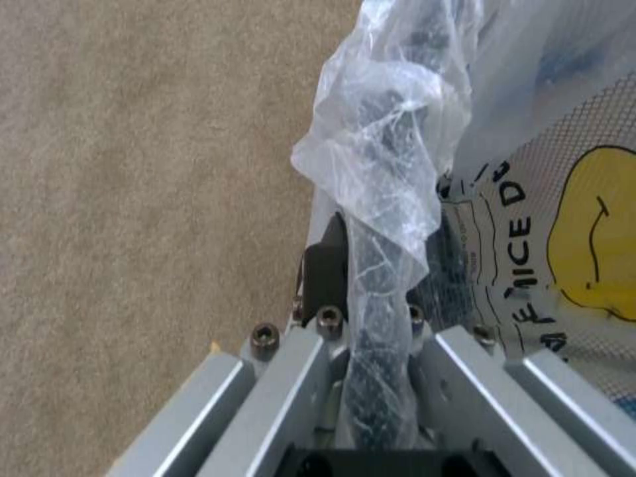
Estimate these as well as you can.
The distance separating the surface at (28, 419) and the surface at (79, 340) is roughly 2.9 in.
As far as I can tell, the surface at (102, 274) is 15.0 in from the camera.
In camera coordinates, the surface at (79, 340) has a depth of 14.3 in.
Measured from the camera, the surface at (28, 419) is 13.4 in away.
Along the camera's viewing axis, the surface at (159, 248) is 15.4 in out.
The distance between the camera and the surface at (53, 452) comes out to 13.2 in.
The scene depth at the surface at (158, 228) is 15.6 in.
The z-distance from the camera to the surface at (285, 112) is 17.6 in.
